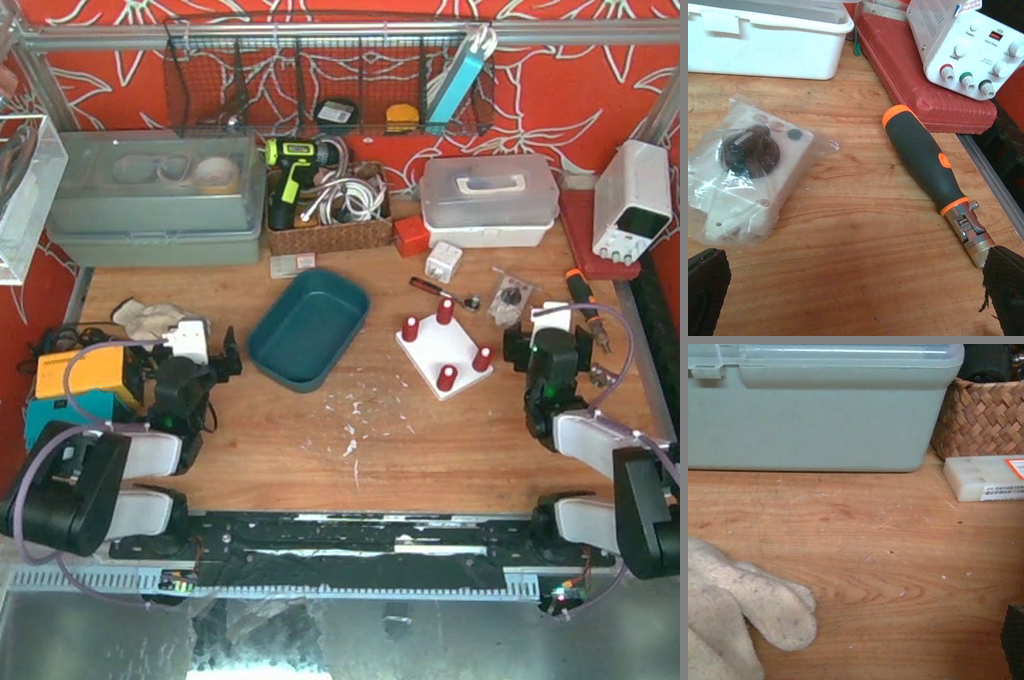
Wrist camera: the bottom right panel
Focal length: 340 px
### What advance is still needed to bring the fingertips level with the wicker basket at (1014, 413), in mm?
around 234 mm

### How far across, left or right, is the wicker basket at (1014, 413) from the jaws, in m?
0.154 m to the right

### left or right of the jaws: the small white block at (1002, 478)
right

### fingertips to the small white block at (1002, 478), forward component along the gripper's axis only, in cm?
around 20.5 cm

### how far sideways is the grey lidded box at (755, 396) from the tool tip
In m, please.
0.069 m to the left

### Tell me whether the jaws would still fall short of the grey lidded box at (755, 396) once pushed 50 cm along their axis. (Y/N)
N

